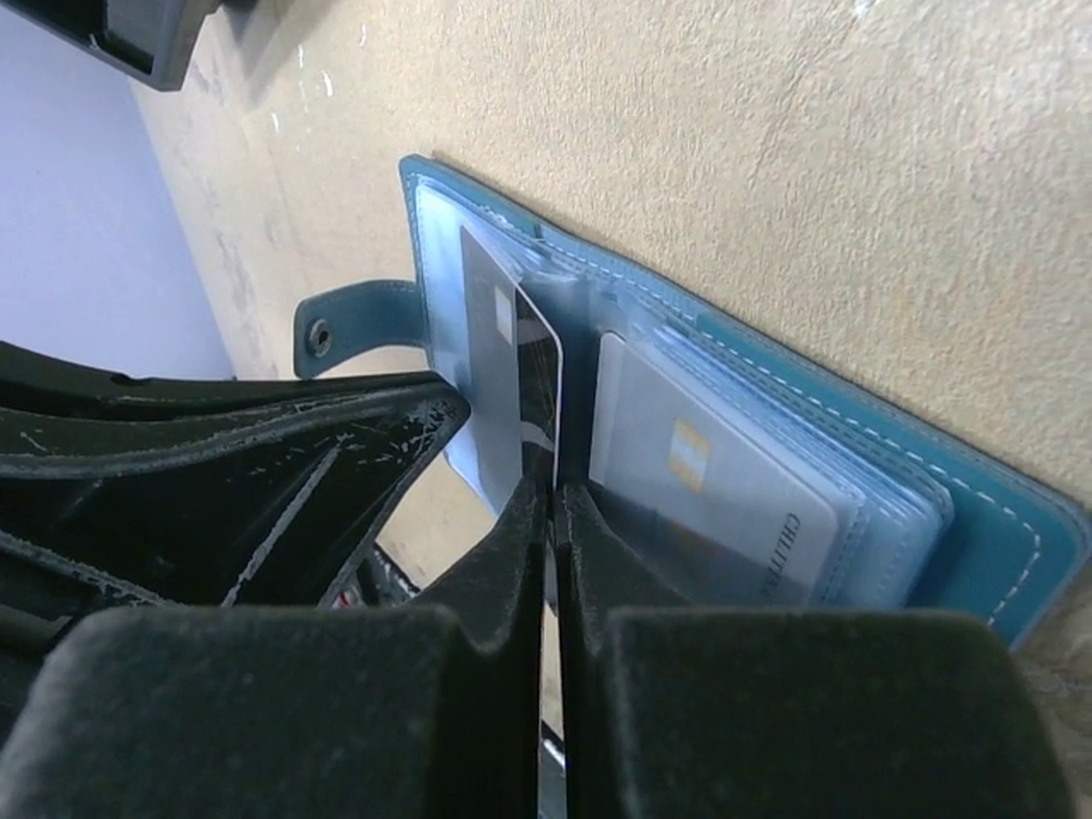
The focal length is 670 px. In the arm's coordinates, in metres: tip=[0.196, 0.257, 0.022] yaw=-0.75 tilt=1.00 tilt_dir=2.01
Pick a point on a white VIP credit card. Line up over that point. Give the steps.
White VIP credit card: at (734, 516)
Where the gripper would land: (600, 468)
Error right in the image ≈ 0.047 m
Error up in the image ≈ 0.025 m (measured parallel to the ground, though from here the point appears below the landing spot)
Image right, in the arm's axes = (cos(yaw), sin(yaw)) = (cos(-0.75), sin(-0.75)) = (0.732, -0.682)
Image up, in the arm's axes = (-sin(yaw), cos(yaw)) = (0.682, 0.732)
Move = error right · image right + error up · image up = 0.047 · (0.732, -0.682) + 0.025 · (0.682, 0.732) = (0.051, -0.014) m
Target = tip + move = (0.196, 0.257) + (0.051, -0.014) = (0.247, 0.243) m
Distance to move = √(0.051² + (-0.014)²) = 0.053 m
Lined up before moving (within 0.02 m)? 0.053 ≥ 0.02, so no
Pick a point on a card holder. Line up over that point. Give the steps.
Card holder: at (1007, 546)
Where the gripper would land: (600, 468)
Error right in the image ≈ 0.080 m
Error up in the image ≈ 0.039 m (measured parallel to the ground, though from here the point appears below the landing spot)
Image right, in the arm's axes = (cos(yaw), sin(yaw)) = (cos(-0.75), sin(-0.75)) = (0.732, -0.682)
Image up, in the arm's axes = (-sin(yaw), cos(yaw)) = (0.682, 0.732)
Move = error right · image right + error up · image up = 0.080 · (0.732, -0.682) + 0.039 · (0.682, 0.732) = (0.085, -0.026) m
Target = tip + move = (0.196, 0.257) + (0.085, -0.026) = (0.281, 0.231) m
Distance to move = √(0.085² + (-0.026)²) = 0.089 m
Lined up before moving (within 0.02 m)? 0.089 ≥ 0.02, so no
